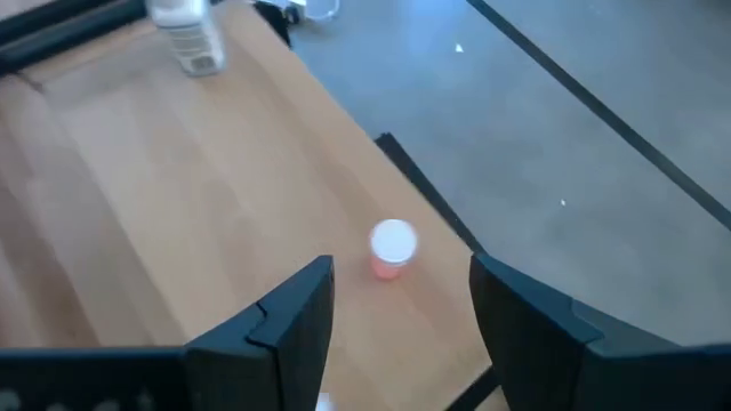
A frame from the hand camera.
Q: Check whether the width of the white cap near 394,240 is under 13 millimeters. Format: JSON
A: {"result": false}
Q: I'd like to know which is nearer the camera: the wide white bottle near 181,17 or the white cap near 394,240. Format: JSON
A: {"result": "white cap"}
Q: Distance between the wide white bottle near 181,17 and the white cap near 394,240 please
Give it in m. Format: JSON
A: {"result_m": 0.233}
